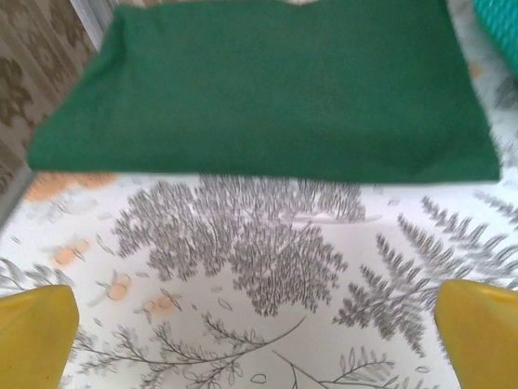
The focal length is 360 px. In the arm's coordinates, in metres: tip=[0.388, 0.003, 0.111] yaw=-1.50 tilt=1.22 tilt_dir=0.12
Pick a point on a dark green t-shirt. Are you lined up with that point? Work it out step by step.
Dark green t-shirt: at (273, 82)
Going straight down, the gripper lands at: (285, 386)
Gap right in the picture ≈ 0.008 m (measured parallel to the ground, though from here the point appears left of the landing spot)
Gap up in the picture ≈ 0.193 m
Picture right, in the arm's axes = (cos(yaw), sin(yaw)) = (cos(-1.50), sin(-1.50)) = (0.071, -0.997)
Picture up, in the arm's axes = (-sin(yaw), cos(yaw)) = (0.997, 0.071)
Move = gap right × picture right + gap up × picture up = 0.008 × (0.071, -0.997) + 0.193 × (0.997, 0.071) = (0.193, 0.006) m
New position = tip + move = (0.388, 0.003) + (0.193, 0.006) = (0.581, 0.009) m
Distance to move = √(0.193² + 0.006²) = 0.193 m
Lined up (within 0.02 m)? 0.193 ≥ 0.02, so no
